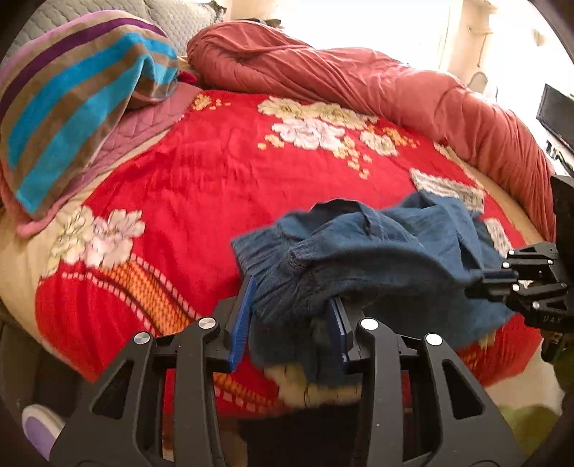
What depth would a depth sensor at the camera report for the red flowered blanket at column 215, row 161 (inches)? Round it. Tell me briefly.
Its depth is about 13 in.
What depth would a depth sensor at the camera report for the rust-red duvet at column 358, row 79 (inches)? Round it. Tell me briefly.
Its depth is about 22 in.
What depth would a depth sensor at the camera report for pixel column 278, row 213 (inches)? Round it. Tell me briefly.
Its depth is about 10 in.
